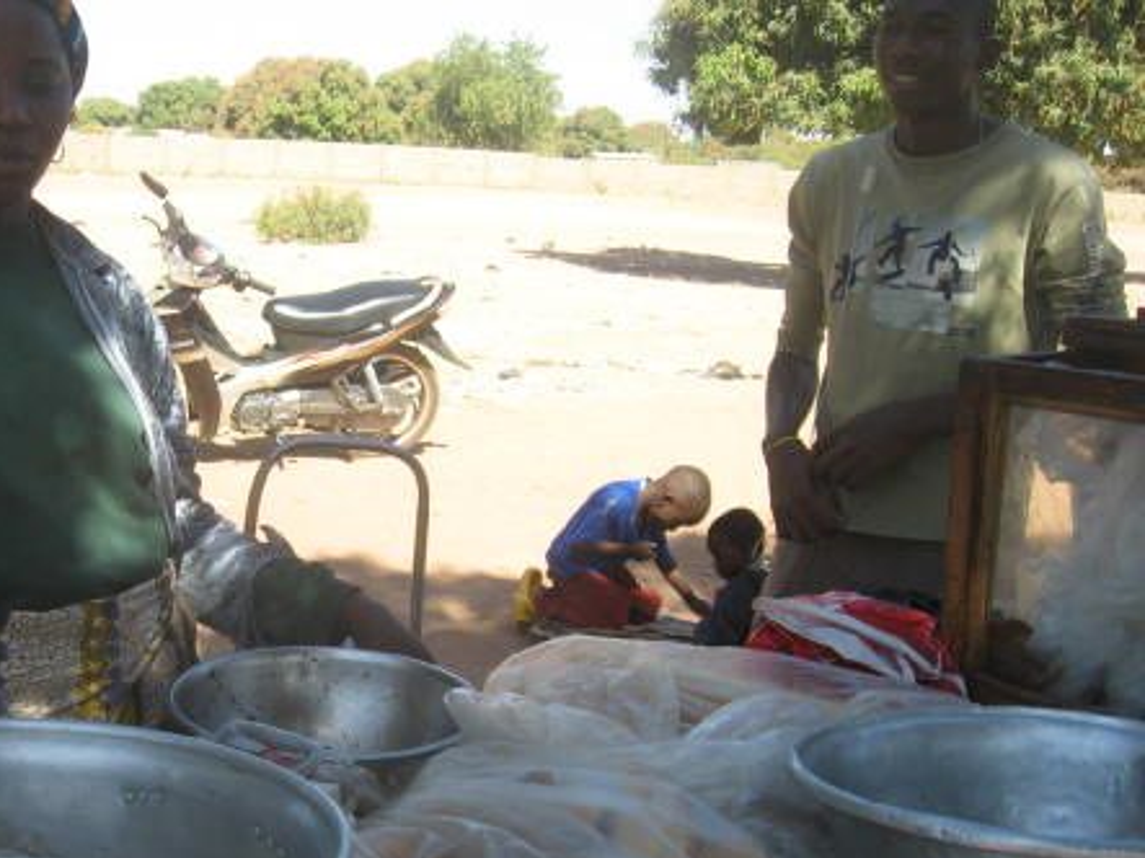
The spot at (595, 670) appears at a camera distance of 237.0 cm.
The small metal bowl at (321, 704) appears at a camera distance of 231.4 cm.
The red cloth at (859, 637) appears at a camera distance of 247.1 cm.
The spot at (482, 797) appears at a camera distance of 193.0 cm.
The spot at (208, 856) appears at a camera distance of 169.0 cm.
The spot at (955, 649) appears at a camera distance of 252.0 cm.
